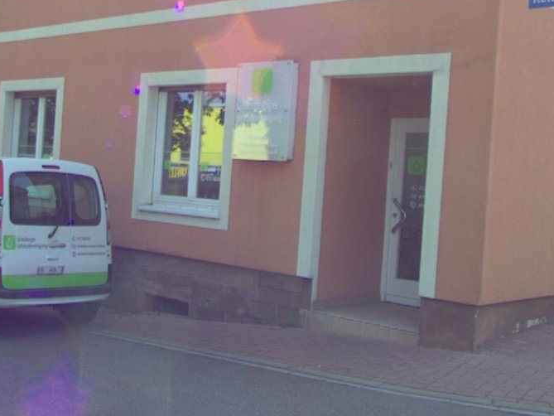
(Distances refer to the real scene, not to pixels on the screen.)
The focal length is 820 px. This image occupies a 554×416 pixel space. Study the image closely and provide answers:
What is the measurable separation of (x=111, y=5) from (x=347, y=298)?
4203mm

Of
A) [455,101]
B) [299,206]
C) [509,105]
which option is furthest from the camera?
[299,206]

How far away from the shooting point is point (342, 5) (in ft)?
25.5

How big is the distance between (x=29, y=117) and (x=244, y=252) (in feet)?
12.9

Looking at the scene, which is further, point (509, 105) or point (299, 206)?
point (299, 206)

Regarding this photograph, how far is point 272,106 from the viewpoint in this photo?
8227 mm

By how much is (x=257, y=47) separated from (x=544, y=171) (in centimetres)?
293

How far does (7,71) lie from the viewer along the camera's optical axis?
1079cm

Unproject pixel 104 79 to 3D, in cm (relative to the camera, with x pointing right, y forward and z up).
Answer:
(-204, 966, 148)

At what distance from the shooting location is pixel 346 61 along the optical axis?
25.4 ft

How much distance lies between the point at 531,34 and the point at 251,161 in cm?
274

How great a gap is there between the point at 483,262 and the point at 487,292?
0.28 m

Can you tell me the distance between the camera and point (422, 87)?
7.35 metres

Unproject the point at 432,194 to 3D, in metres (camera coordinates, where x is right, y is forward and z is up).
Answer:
(1.24, 7.29, 0.12)

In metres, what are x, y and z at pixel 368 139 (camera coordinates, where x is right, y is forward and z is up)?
(0.94, 9.25, 0.71)

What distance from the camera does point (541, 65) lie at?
329 inches

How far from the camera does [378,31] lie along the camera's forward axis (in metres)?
7.57

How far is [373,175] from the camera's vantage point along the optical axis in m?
9.22

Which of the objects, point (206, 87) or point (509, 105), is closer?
point (509, 105)

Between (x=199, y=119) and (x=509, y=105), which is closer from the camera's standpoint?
(x=509, y=105)

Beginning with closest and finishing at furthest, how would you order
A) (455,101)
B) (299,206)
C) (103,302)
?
(455,101), (299,206), (103,302)

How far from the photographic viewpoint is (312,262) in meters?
8.61

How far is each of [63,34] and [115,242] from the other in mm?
2716
